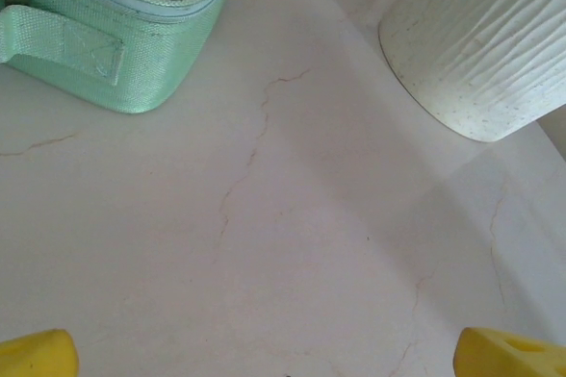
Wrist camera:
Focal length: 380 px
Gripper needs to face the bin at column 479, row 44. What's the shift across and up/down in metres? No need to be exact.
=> 0.21 to the right and 0.06 up
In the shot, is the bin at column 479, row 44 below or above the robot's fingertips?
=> above
